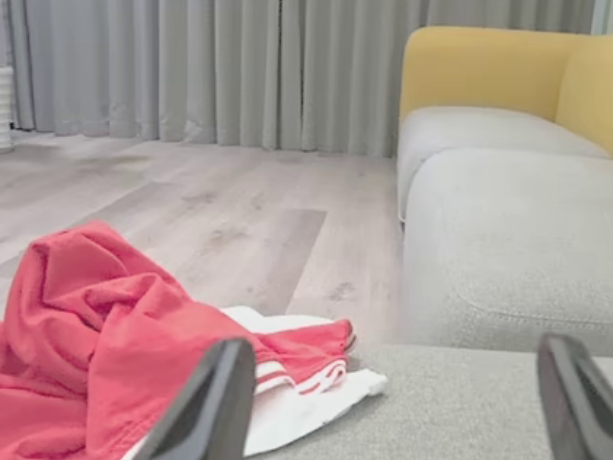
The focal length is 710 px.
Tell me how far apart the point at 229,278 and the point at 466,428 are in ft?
4.693

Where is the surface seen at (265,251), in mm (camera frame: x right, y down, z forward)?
(-109, 62, 2012)

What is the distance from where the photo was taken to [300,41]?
3726 mm

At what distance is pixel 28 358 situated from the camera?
0.373 m

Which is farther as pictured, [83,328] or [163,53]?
[163,53]

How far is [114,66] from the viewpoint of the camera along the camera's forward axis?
3.856m

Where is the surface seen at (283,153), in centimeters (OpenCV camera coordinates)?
(-10.9, -38.5, 375.2)

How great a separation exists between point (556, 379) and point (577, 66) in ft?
8.861

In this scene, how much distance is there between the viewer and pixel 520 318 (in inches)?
27.07

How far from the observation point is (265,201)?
2630 mm

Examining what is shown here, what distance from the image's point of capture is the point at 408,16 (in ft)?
11.941

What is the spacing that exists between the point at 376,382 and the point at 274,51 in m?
3.487

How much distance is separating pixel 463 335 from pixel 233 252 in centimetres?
134.3

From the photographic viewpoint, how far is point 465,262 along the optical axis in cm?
82.2

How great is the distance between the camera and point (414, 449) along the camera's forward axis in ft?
1.158

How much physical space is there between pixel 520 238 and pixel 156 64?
10.638 ft

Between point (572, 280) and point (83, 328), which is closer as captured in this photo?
point (83, 328)

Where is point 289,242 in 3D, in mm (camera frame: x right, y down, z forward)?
(-47, 39, 2109)

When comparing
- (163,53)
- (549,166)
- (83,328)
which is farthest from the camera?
(163,53)

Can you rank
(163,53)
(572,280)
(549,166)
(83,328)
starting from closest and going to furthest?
(83,328) < (572,280) < (549,166) < (163,53)

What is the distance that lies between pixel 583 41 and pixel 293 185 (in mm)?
1256

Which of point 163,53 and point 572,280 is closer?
point 572,280

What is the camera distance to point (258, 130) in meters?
3.849
